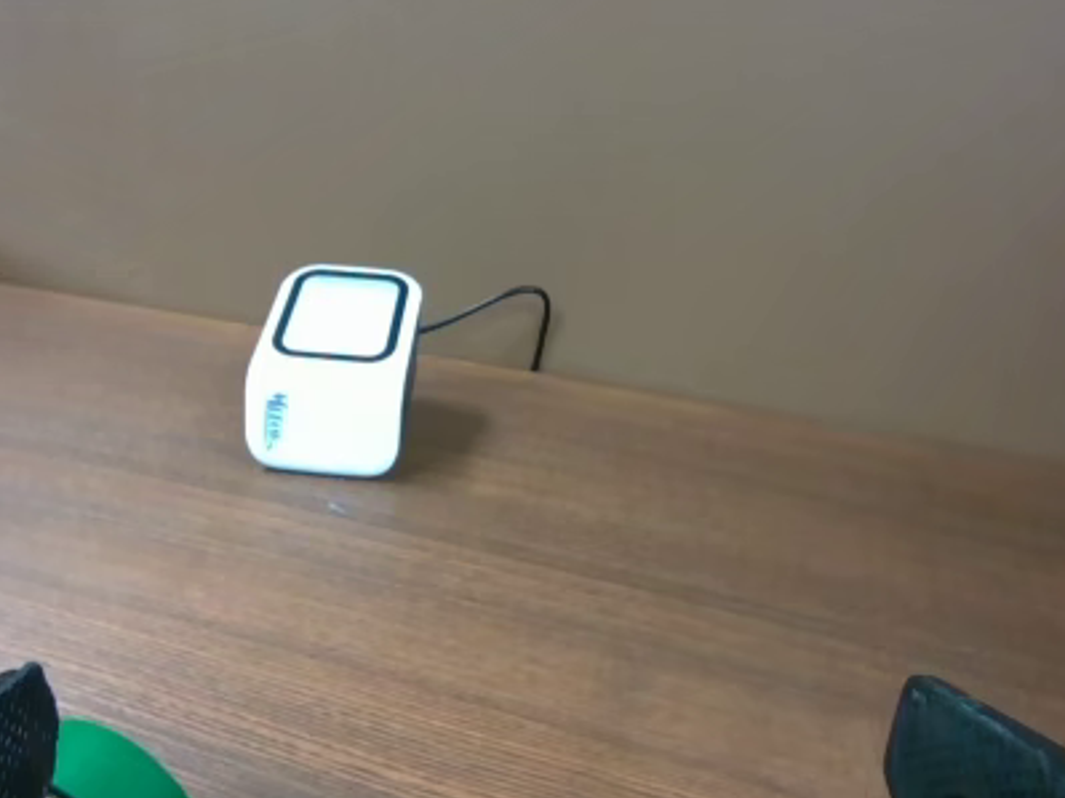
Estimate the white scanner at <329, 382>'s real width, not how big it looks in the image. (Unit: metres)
around 0.092 metres
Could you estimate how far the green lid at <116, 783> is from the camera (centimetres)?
around 22.9 centimetres
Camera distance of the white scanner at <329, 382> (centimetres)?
around 48.0 centimetres
